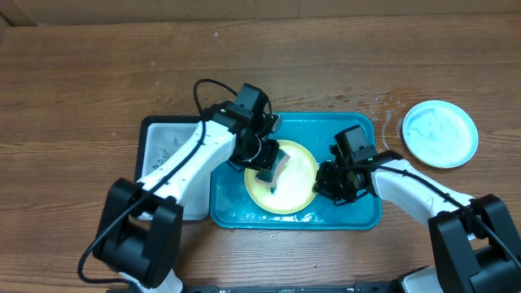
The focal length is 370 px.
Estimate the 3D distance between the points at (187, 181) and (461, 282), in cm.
35.6
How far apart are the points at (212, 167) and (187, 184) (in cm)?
8.1
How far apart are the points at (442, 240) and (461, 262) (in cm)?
3.1
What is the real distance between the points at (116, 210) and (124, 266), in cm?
7.3
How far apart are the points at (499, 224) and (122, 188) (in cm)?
45.8
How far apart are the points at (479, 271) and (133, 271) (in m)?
0.416
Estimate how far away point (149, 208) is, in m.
0.479
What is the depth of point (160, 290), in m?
0.594
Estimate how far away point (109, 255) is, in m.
0.466
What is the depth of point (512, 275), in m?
0.439
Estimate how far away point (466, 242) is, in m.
0.442
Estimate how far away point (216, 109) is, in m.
0.617
